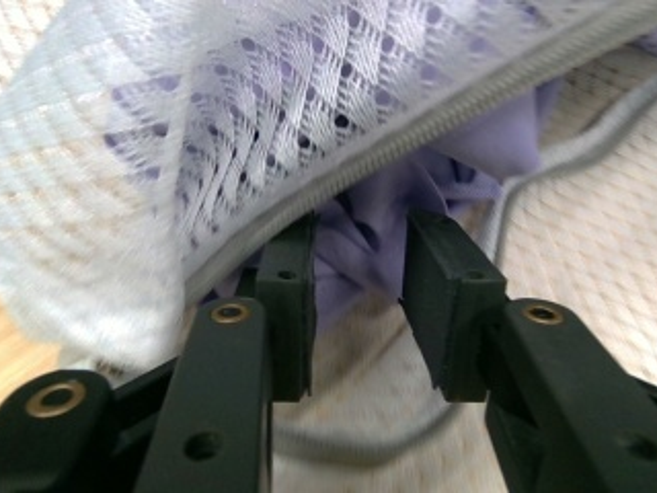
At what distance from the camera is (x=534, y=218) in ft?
0.484

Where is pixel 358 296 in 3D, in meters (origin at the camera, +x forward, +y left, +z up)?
(0.118, -0.008, -0.013)

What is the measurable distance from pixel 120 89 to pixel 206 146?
0.019 m

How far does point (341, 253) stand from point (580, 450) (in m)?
0.067

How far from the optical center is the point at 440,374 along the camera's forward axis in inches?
3.21

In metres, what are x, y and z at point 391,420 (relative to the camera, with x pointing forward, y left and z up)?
(0.122, -0.017, -0.048)

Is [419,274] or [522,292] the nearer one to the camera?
[419,274]

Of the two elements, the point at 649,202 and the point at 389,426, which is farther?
the point at 649,202

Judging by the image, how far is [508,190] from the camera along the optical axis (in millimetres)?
148

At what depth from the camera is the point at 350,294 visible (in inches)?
4.58

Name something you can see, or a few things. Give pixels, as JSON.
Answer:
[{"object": "lavender cloth", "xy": [362, 231]}]

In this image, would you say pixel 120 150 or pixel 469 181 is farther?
pixel 469 181

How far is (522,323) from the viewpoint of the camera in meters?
0.068

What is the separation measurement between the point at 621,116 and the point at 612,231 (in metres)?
0.047

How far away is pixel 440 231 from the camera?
0.305ft

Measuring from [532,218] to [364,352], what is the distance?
0.241ft

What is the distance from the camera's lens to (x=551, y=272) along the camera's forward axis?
14.0cm

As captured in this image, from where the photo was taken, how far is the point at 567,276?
5.47 inches
